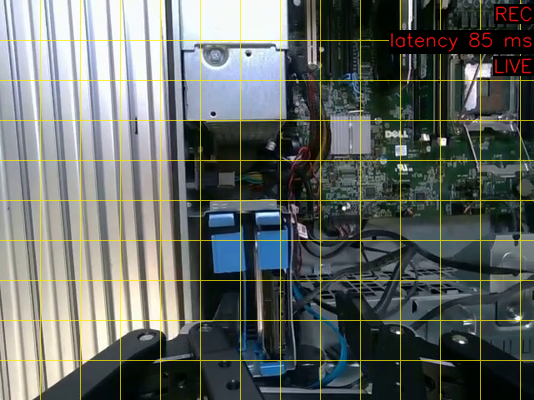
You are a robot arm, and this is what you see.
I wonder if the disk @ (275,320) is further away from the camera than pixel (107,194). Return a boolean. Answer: false
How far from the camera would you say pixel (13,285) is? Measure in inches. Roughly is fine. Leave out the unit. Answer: 14
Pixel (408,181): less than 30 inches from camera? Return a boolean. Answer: true
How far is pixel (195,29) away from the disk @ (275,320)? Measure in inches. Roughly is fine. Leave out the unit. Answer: 8
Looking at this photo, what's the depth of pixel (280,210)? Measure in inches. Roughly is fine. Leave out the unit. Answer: 9
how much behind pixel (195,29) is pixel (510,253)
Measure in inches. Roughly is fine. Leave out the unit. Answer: 4
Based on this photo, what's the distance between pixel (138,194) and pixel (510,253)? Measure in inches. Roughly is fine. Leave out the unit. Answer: 15
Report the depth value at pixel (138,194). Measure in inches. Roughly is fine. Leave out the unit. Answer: 14
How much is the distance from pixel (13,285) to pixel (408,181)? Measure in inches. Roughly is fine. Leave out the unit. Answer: 18
